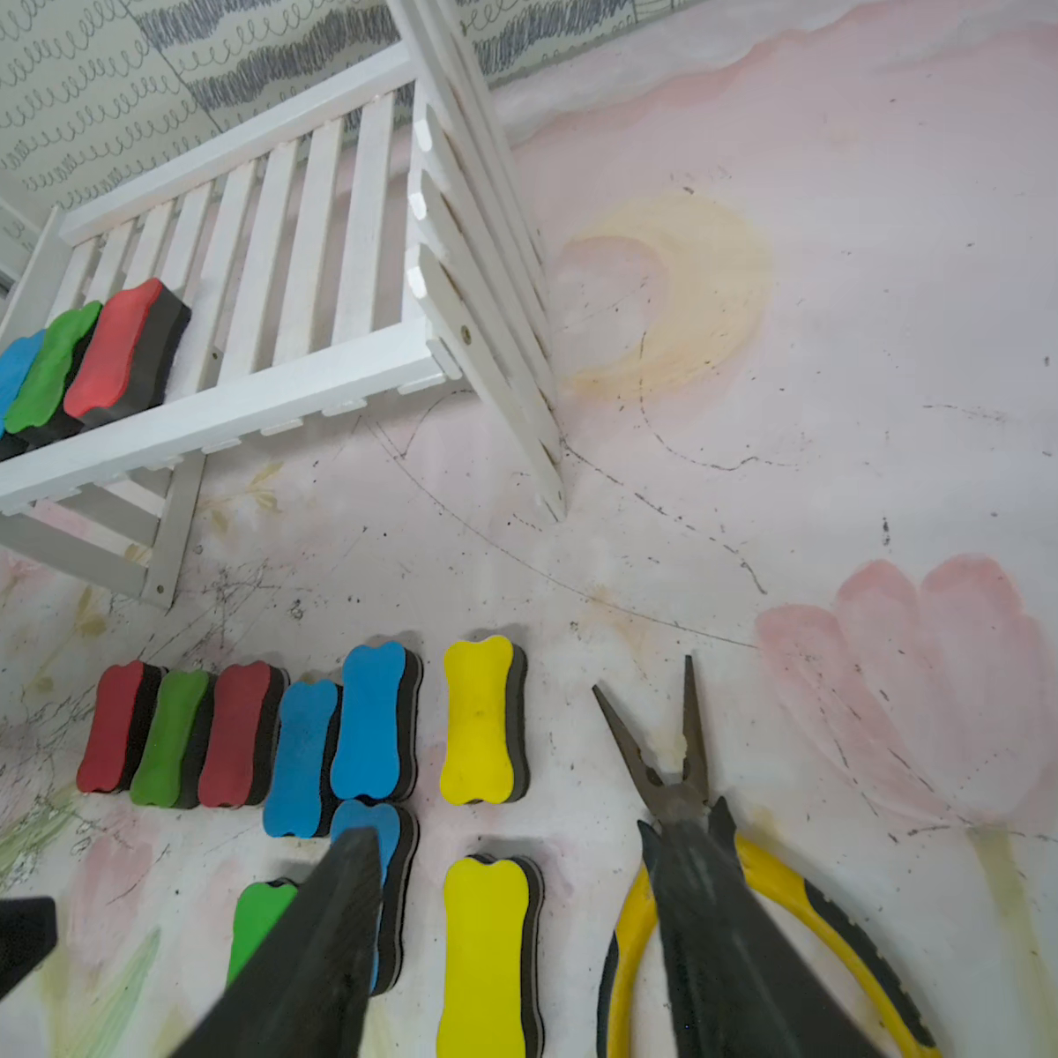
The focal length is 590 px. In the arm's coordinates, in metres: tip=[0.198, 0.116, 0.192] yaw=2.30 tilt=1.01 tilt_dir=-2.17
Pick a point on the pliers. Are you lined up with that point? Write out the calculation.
Pliers: pixel (823, 1016)
Spot straight below the gripper: (668, 864)
Gap right in the image ≈ 0.040 m
Gap up in the image ≈ -0.013 m
Image right, in the arm's axes = (cos(yaw), sin(yaw)) = (cos(2.30), sin(2.30)) = (-0.666, 0.746)
Image up, in the arm's axes = (-sin(yaw), cos(yaw)) = (-0.746, -0.666)
Move = gap right × image right + gap up × image up = 0.040 × (-0.666, 0.746) + (-0.013) × (-0.746, -0.666) = (-0.017, 0.038) m
New position = tip + move = (0.198, 0.116) + (-0.017, 0.038) = (0.181, 0.154) m
Distance to move = √((-0.017)² + 0.038²) = 0.042 m
Lined up (within 0.02 m)? 0.042 ≥ 0.02, so no
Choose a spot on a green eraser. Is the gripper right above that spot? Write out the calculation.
Green eraser: pixel (176, 747)
Spot straight below the gripper: (668, 864)
Gap right in the image ≈ -0.265 m
Gap up in the image ≈ 0.052 m
Image right, in the arm's axes = (cos(yaw), sin(yaw)) = (cos(2.30), sin(2.30)) = (-0.666, 0.746)
Image up, in the arm's axes = (-sin(yaw), cos(yaw)) = (-0.746, -0.666)
Move = gap right × image right + gap up × image up = -0.265 × (-0.666, 0.746) + 0.052 × (-0.746, -0.666) = (0.138, -0.232) m
New position = tip + move = (0.198, 0.116) + (0.138, -0.232) = (0.336, -0.116) m
Distance to move = √(0.138² + (-0.232)²) = 0.270 m
Lined up (within 0.02 m)? 0.270 ≥ 0.02, so no
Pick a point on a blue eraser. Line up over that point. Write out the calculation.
Blue eraser: pixel (300, 799)
Spot straight below the gripper: (668, 864)
Gap right in the image ≈ -0.176 m
Gap up in the image ≈ 0.026 m
Image right, in the arm's axes = (cos(yaw), sin(yaw)) = (cos(2.30), sin(2.30)) = (-0.666, 0.746)
Image up, in the arm's axes = (-sin(yaw), cos(yaw)) = (-0.746, -0.666)
Move = gap right × image right + gap up × image up = -0.176 × (-0.666, 0.746) + 0.026 × (-0.746, -0.666) = (0.098, -0.149) m
New position = tip + move = (0.198, 0.116) + (0.098, -0.149) = (0.296, -0.033) m
Distance to move = √(0.098² + (-0.149)²) = 0.178 m
Lined up before moving (within 0.02 m)? 0.178 ≥ 0.02, so no
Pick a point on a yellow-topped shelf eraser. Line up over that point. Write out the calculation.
Yellow-topped shelf eraser: pixel (481, 666)
Spot straight below the gripper: (668, 864)
Gap right in the image ≈ -0.077 m
Gap up in the image ≈ 0.079 m
Image right, in the arm's axes = (cos(yaw), sin(yaw)) = (cos(2.30), sin(2.30)) = (-0.666, 0.746)
Image up, in the arm's axes = (-sin(yaw), cos(yaw)) = (-0.746, -0.666)
Move = gap right × image right + gap up × image up = -0.077 × (-0.666, 0.746) + 0.079 × (-0.746, -0.666) = (-0.008, -0.110) m
New position = tip + move = (0.198, 0.116) + (-0.008, -0.110) = (0.190, 0.006) m
Distance to move = √((-0.008)² + (-0.110)²) = 0.110 m
Lined up before moving (within 0.02 m)? 0.110 ≥ 0.02, so no
